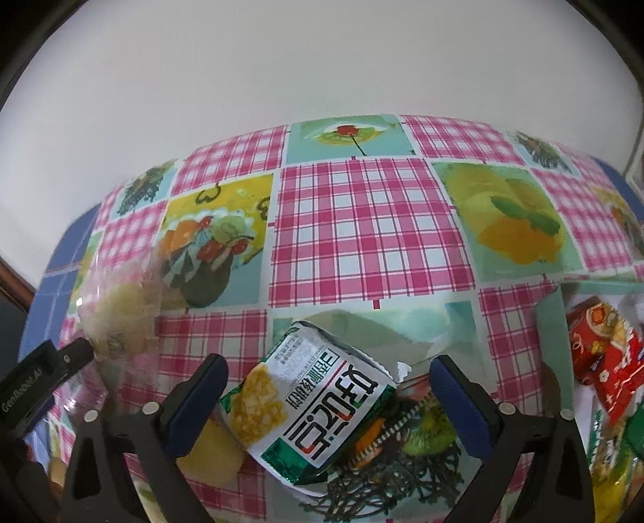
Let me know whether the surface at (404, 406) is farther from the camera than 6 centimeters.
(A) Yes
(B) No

(A)

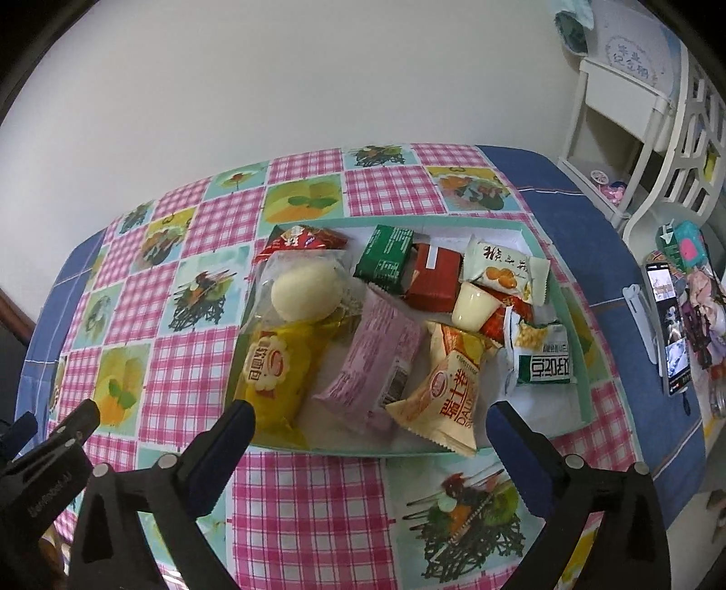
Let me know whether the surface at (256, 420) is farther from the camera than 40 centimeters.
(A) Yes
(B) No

(B)

